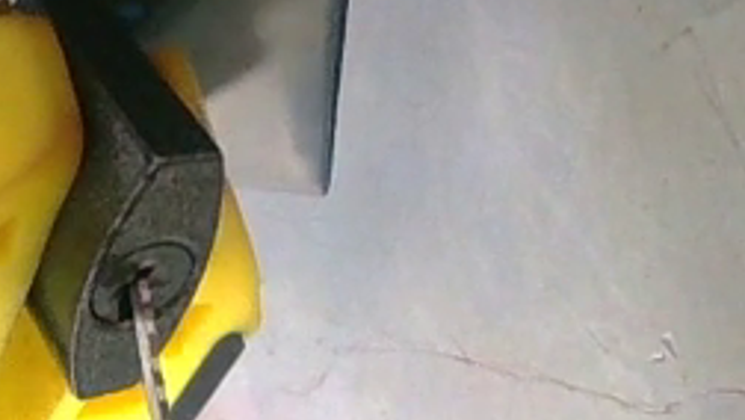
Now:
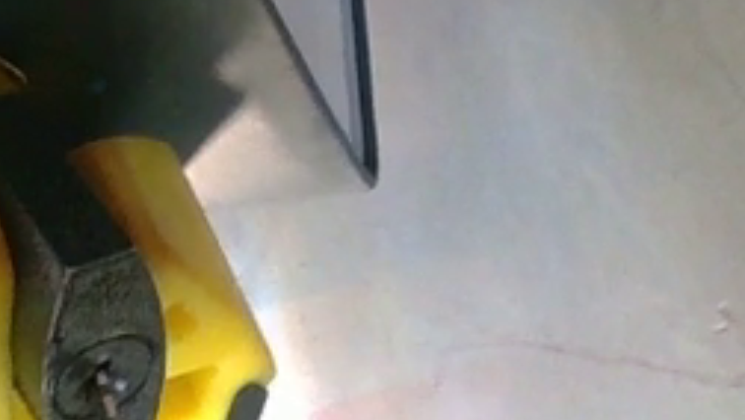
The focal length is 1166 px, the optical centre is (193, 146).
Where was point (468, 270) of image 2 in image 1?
[384, 275]
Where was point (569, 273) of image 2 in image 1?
[500, 289]
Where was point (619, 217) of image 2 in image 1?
[571, 241]
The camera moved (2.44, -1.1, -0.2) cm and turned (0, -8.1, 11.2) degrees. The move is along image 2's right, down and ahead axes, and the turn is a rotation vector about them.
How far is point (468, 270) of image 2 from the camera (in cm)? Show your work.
Match in image 1: (384, 275)
Lens distortion: small
Corrected for the turn = (384, 275) rotated by (0, 8.1, -11.2) degrees = (580, 222)
Parallax in x = 580 - 468 = 112 px
Pixels from centre = 580 - 193 = 387 px
Depth = (focal length · move right - pixels from centre · move ahead) / parallax = (1166 · 2.44 - 387 · (-0.2)) / 112 = (2845.04 - (-77.4)) / 112 = 2922.44 / 112 = 26.1 cm
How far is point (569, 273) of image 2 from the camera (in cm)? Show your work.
Match in image 1: (500, 289)
Lens distortion: small
Corrected for the turn = (500, 289) rotated by (0, 8.1, -11.2) degrees = (707, 214)
Parallax in x = 707 - 569 = 138 px
Pixels from centre = 707 - 193 = 514 px
Depth = (focal length · move right - pixels from centre · move ahead) / parallax = (1166 · 2.44 - 514 · (-0.2)) / 138 = (2845.04 - (-102.8)) / 138 = 2947.84 / 138 = 21.4 cm
